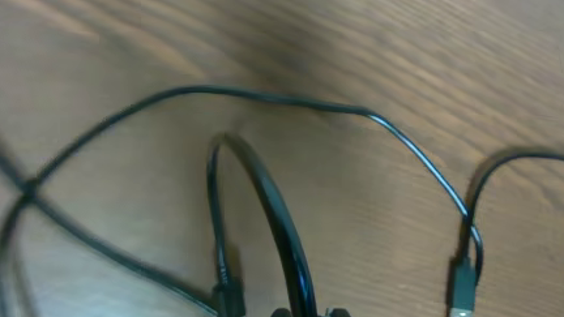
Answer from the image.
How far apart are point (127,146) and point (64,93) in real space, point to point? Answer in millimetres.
42 millimetres

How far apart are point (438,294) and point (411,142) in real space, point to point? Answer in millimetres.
97 millimetres

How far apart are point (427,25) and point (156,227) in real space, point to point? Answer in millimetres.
224 millimetres

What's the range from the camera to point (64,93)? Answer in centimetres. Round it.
23 centimetres

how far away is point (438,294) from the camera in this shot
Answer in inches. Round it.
10 inches

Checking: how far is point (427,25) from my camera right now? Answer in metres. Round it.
0.30 metres

